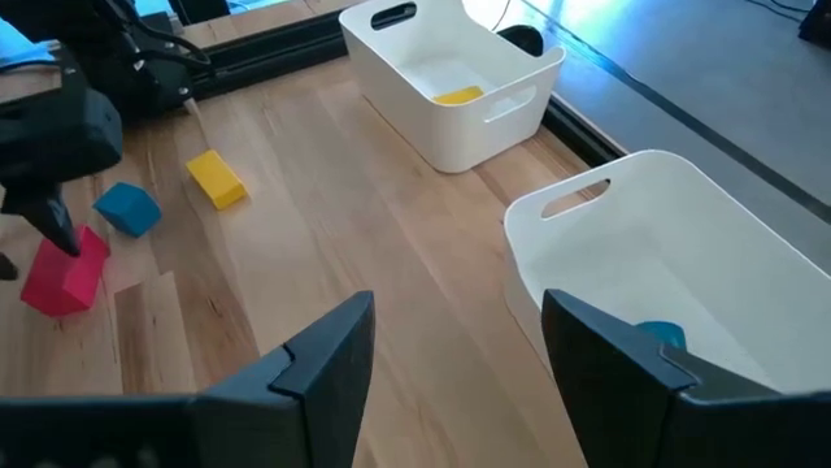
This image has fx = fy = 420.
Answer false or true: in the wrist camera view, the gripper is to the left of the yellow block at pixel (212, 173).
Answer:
False.
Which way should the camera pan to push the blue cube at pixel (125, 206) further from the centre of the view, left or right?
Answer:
Right.
